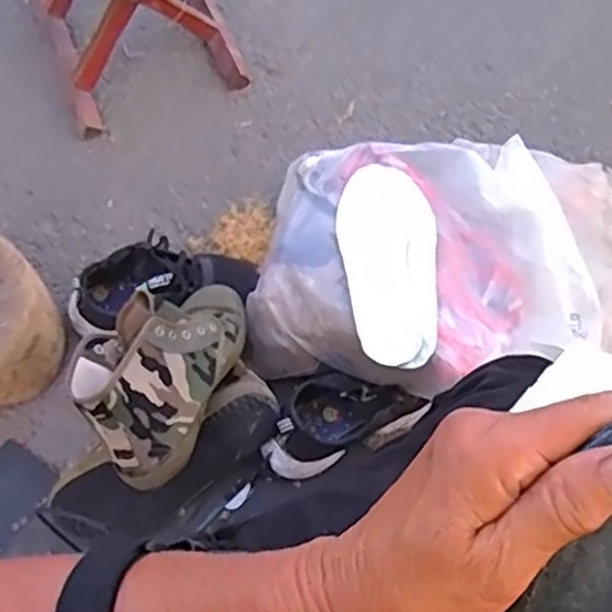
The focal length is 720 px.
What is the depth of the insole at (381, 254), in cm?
80.5
